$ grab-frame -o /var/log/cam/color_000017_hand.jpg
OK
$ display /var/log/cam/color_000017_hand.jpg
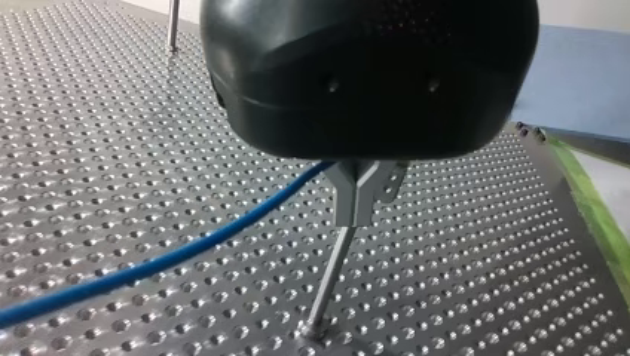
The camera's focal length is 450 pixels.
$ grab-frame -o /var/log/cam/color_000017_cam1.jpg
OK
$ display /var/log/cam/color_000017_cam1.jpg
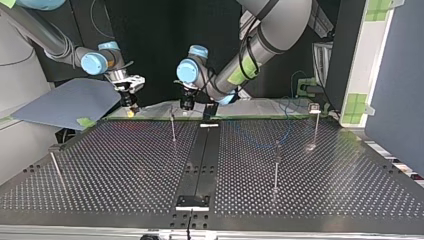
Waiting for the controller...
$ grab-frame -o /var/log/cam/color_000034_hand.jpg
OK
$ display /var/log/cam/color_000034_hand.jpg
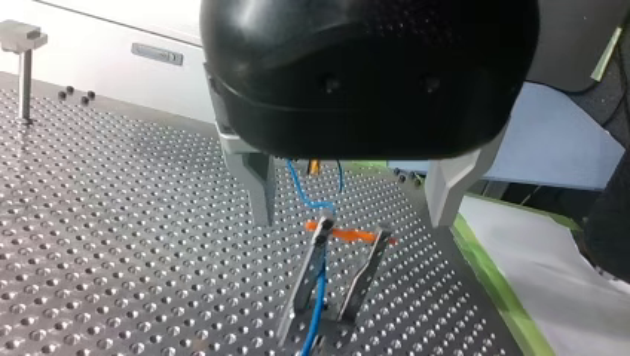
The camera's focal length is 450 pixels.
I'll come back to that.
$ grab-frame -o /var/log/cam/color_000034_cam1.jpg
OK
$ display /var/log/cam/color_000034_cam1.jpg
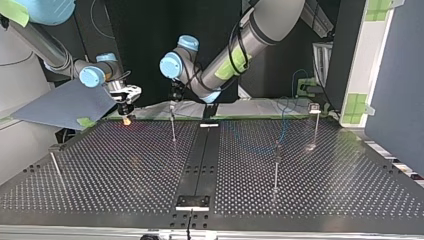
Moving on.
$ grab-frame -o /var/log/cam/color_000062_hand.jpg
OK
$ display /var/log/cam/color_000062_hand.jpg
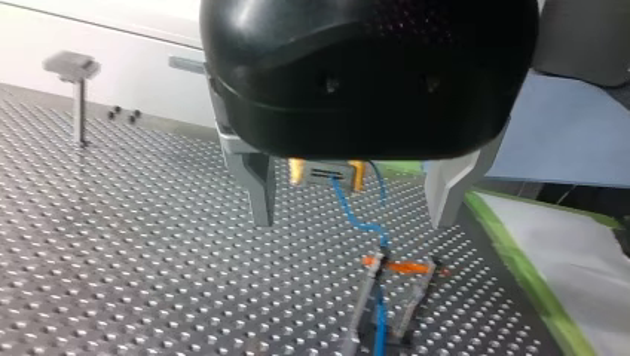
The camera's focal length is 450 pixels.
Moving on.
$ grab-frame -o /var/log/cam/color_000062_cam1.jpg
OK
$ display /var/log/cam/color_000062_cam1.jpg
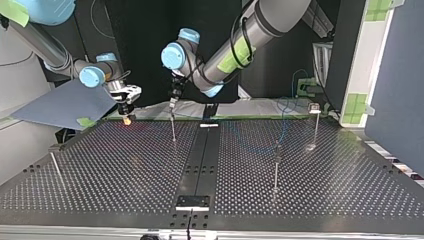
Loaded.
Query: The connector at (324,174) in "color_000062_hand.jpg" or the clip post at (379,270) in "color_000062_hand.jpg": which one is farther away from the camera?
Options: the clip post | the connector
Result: the connector
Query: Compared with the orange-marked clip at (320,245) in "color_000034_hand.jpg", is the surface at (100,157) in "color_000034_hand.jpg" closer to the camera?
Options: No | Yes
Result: No
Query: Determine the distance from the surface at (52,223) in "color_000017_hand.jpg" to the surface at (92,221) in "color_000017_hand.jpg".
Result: 1.0 inches
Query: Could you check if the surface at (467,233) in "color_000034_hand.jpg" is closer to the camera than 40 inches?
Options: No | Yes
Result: Yes
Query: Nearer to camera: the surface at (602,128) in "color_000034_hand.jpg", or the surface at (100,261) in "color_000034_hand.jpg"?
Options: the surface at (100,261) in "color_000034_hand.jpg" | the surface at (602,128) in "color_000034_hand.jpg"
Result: the surface at (100,261) in "color_000034_hand.jpg"
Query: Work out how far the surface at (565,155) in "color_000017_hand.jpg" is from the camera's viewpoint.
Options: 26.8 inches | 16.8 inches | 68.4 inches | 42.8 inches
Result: 26.8 inches
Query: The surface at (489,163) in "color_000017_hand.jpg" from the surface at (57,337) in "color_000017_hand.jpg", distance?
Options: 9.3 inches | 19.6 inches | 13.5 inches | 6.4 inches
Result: 19.6 inches
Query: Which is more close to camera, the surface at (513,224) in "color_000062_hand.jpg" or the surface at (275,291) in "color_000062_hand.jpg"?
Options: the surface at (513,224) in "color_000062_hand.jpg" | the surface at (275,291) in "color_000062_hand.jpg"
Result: the surface at (275,291) in "color_000062_hand.jpg"
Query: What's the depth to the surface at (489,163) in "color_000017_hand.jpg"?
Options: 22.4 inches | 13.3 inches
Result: 22.4 inches
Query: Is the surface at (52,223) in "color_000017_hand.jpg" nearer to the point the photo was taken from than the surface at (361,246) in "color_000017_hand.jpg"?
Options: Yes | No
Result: Yes
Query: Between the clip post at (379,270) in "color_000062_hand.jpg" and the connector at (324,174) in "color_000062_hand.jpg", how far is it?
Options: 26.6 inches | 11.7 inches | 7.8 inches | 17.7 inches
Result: 7.8 inches
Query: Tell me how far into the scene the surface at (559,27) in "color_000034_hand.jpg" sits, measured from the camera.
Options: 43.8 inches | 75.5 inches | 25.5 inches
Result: 43.8 inches
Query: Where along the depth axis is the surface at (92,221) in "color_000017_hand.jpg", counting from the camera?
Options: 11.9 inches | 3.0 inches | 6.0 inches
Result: 11.9 inches
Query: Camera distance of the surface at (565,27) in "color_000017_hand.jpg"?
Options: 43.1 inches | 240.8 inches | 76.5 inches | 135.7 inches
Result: 43.1 inches
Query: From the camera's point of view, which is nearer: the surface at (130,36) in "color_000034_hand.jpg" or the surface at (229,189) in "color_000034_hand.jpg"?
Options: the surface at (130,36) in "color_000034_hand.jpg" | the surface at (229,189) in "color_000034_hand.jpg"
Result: the surface at (229,189) in "color_000034_hand.jpg"
